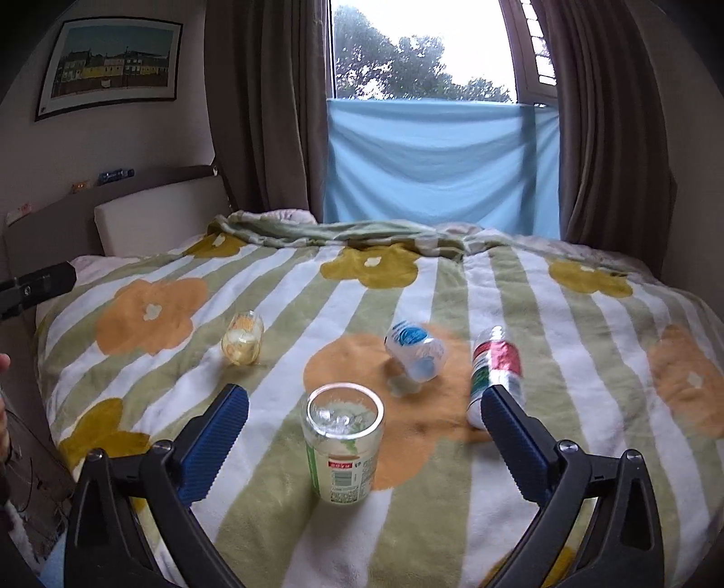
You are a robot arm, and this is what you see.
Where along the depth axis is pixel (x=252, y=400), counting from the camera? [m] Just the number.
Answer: 0.327
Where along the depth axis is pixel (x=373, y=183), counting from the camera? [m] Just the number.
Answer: 1.174
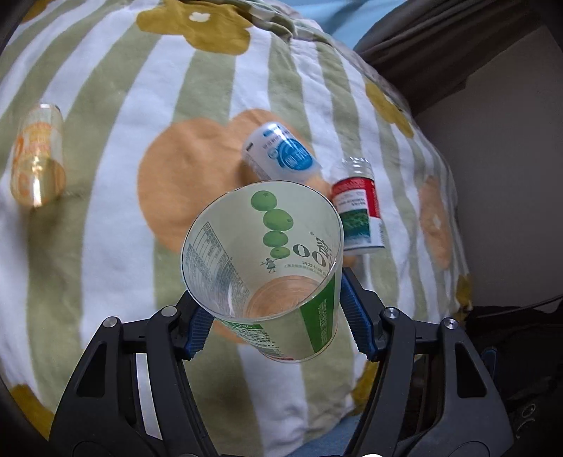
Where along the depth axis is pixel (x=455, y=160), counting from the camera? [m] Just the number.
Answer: 0.837
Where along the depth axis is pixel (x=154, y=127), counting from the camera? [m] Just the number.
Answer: 0.193
